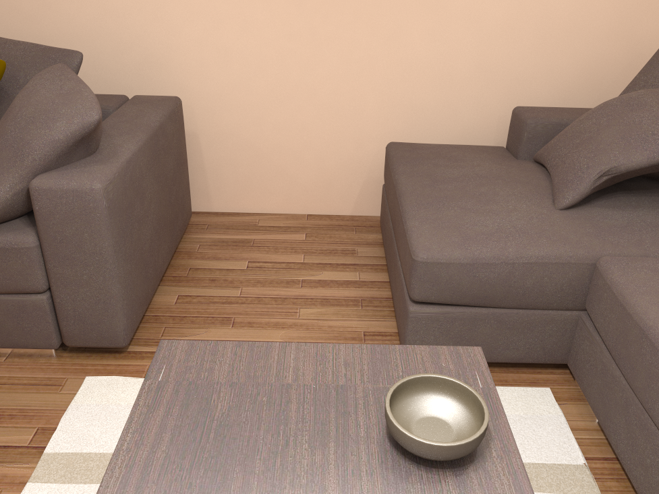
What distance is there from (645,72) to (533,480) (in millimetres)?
1965

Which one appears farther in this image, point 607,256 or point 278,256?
point 278,256

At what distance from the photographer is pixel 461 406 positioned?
1.35 metres

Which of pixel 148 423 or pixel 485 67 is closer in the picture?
pixel 148 423

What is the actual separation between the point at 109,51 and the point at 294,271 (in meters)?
1.56

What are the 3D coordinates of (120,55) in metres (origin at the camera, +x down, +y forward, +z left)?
(-1.03, 3.23, 1.13)

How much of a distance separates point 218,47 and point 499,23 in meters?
1.50

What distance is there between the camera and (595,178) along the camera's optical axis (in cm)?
229

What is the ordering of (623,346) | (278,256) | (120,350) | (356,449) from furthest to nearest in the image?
1. (278,256)
2. (120,350)
3. (623,346)
4. (356,449)

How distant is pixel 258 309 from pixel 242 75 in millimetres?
1345

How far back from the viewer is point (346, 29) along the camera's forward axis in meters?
3.16

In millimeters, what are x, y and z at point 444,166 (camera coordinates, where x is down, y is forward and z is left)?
(-378, 2794, -539)

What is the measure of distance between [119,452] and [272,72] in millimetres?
2452

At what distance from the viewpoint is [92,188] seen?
80.1 inches

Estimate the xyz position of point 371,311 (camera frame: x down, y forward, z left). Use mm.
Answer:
(297, 2737, -192)

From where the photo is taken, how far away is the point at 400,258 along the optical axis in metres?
2.48

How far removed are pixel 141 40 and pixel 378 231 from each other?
166 centimetres

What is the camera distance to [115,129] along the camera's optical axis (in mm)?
2561

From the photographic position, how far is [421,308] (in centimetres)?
223

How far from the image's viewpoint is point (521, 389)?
228cm

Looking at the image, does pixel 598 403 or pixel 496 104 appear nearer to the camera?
pixel 598 403

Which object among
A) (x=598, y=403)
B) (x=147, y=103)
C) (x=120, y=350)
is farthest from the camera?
(x=147, y=103)

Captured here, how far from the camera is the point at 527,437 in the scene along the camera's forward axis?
207cm
